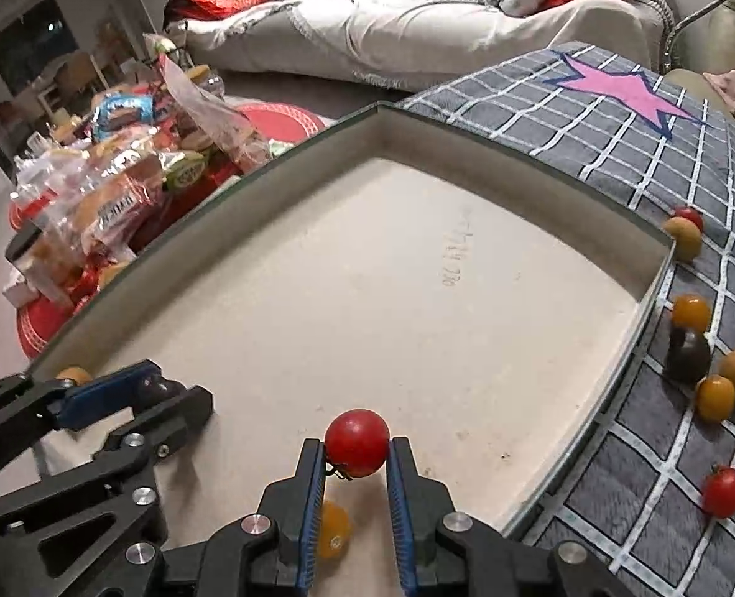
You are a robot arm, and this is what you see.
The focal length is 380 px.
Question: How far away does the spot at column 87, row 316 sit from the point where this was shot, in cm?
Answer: 16.8 centimetres.

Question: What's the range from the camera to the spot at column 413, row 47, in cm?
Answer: 102.2 centimetres.

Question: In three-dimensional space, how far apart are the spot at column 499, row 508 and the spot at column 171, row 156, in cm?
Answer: 59.3 centimetres.

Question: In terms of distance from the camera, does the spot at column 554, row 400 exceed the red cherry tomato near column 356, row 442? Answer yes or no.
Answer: Yes.

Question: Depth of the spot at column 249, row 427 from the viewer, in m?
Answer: 0.149 metres.

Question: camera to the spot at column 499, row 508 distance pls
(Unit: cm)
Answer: 11.7 centimetres.

